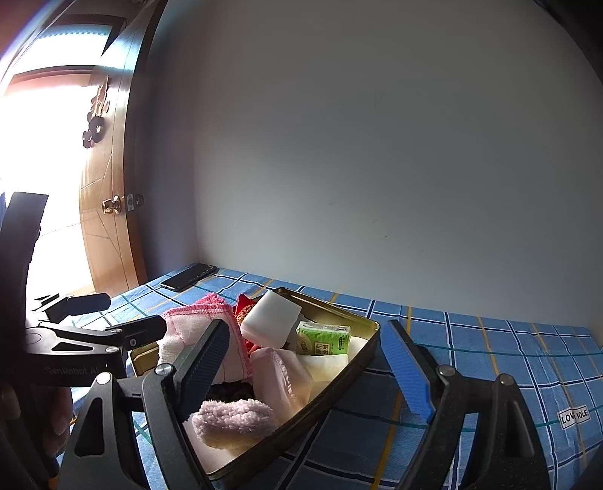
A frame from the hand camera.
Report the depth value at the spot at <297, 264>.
51.9 centimetres
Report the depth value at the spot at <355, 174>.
41.0 centimetres
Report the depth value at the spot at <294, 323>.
29.9 centimetres
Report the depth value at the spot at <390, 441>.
17.0 centimetres
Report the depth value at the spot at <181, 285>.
50.0 centimetres
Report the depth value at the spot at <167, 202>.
66.3 centimetres
